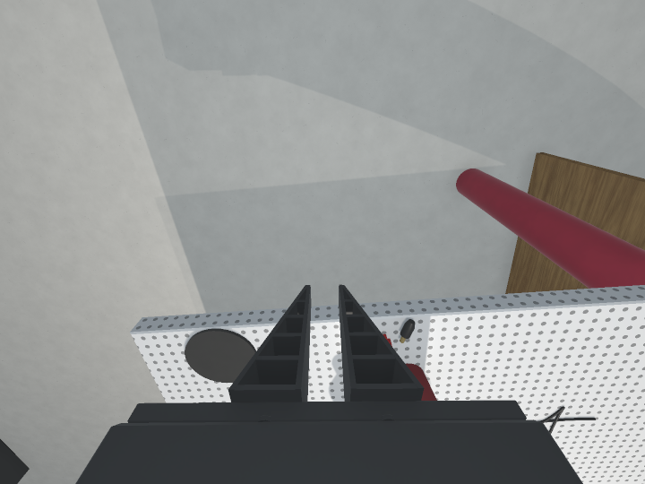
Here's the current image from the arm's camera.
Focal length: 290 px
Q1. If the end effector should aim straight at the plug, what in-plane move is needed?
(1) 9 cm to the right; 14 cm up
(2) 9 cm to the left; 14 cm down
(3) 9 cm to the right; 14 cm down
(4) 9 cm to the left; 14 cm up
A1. (3) 9 cm to the right; 14 cm down

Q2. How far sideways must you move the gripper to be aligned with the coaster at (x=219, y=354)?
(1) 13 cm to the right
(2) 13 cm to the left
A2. (2) 13 cm to the left

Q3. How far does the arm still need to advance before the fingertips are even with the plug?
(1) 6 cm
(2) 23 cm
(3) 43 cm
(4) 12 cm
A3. (4) 12 cm

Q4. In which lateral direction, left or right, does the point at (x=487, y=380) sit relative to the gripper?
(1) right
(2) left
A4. (1) right

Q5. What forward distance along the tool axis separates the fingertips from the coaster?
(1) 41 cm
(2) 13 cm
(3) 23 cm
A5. (2) 13 cm

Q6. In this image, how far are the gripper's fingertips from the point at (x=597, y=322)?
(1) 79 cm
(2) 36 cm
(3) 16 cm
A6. (2) 36 cm

